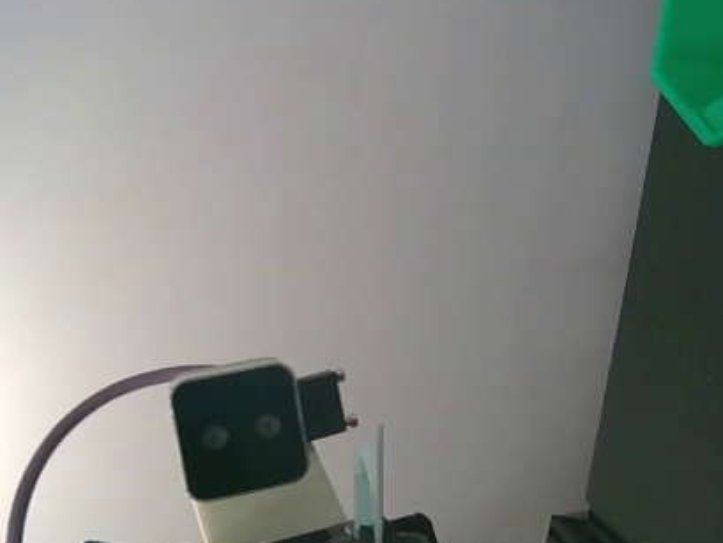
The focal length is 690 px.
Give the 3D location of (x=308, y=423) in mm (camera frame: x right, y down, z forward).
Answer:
(-18, 52, 232)

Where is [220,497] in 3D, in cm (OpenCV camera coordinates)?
(-4.6, 7.3, 21.9)

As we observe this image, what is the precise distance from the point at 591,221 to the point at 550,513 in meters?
0.305

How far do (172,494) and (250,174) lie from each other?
0.329 metres

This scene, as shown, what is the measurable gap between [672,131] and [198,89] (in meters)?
0.436

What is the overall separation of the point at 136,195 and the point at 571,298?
0.444 m

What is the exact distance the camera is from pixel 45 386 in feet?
2.226

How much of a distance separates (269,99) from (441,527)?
46.6 cm

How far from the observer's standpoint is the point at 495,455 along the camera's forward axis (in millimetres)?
702

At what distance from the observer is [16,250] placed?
0.673 m

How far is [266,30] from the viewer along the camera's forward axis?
0.685 m

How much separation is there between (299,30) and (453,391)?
1.264 ft

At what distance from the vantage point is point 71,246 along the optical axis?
2.218 feet

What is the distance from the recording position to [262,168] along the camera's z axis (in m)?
0.686

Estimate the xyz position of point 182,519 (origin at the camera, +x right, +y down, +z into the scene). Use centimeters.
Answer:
(-18.1, 25.0, 68.0)

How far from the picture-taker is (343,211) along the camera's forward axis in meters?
0.691

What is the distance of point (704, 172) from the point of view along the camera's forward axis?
0.540 meters

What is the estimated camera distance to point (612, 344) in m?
0.707
